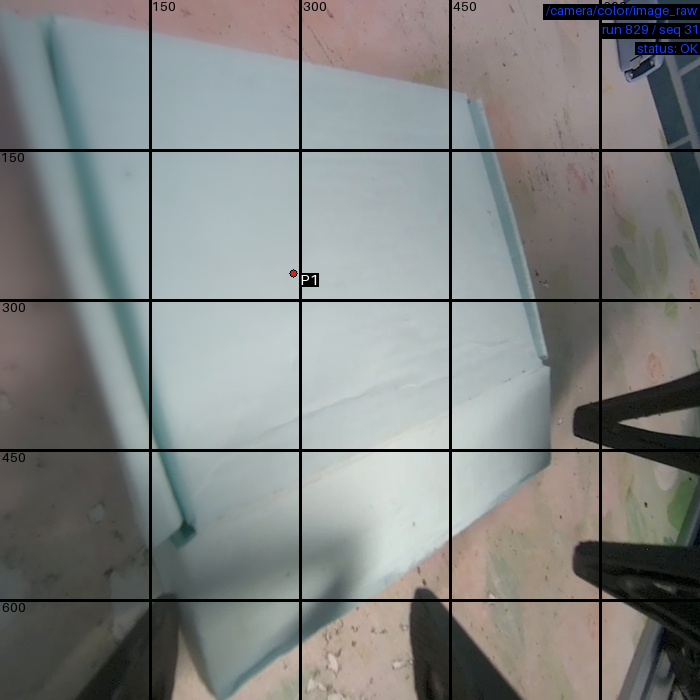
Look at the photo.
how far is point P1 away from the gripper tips Something like 7.8 cm.
